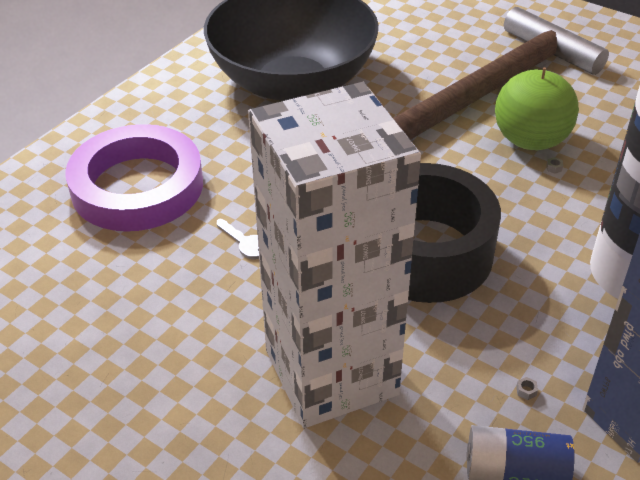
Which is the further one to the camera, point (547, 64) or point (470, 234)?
point (547, 64)

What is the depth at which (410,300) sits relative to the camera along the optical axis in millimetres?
679

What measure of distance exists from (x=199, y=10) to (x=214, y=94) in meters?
1.98

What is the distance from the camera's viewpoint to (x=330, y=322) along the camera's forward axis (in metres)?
0.54

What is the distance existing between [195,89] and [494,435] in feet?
1.56

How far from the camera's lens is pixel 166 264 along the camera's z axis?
0.71 meters

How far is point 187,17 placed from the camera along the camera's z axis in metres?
2.73

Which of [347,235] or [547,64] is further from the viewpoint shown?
[547,64]

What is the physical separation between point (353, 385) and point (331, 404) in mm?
20

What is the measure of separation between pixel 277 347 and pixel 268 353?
37 mm

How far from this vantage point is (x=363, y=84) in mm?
516

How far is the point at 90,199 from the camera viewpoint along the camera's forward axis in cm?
72.8

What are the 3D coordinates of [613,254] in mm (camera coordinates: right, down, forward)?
(214, 11, 662)

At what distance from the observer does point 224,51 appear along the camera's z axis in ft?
2.88

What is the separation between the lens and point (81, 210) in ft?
2.43

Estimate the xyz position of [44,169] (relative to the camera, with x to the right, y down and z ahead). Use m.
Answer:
(-0.240, -0.062, 0.793)

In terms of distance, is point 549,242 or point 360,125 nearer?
point 360,125
